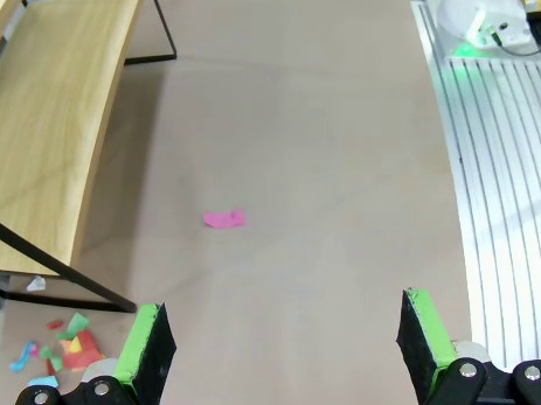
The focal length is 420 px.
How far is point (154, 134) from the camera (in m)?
0.596
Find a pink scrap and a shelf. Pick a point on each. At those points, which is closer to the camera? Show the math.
Pink scrap: pixel (223, 218), depth ≈ 52.4 cm
Shelf: pixel (6, 92), depth ≈ 45.5 cm
Depths: 45.5 < 52.4
Answer: shelf
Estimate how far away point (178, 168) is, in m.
0.565
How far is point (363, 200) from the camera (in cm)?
51.4
